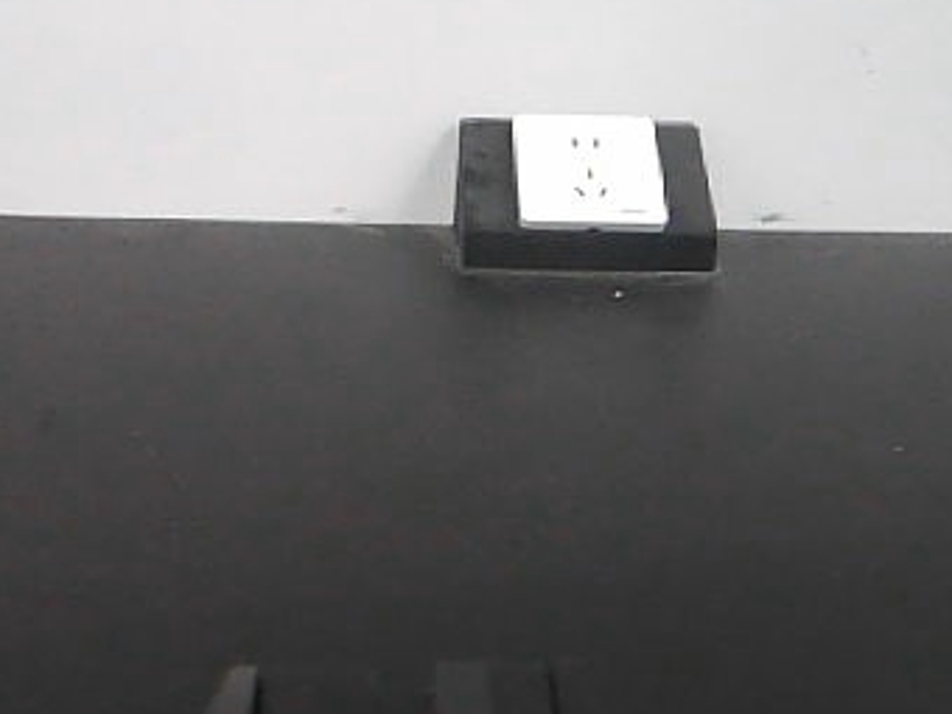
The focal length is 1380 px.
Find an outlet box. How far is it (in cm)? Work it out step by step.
Location: (589, 166)
Opposite edges: (516, 173), (662, 173)
Size in the image = 662 − 516 = 146 px
Actual size ≈ 8.5 cm
Depth = focal length × actual size ÷ size in the image = 1380 × 8.5 ÷ 146 = 80.3 cm
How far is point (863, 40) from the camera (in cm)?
83.3
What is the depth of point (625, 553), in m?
0.504
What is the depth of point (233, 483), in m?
0.545
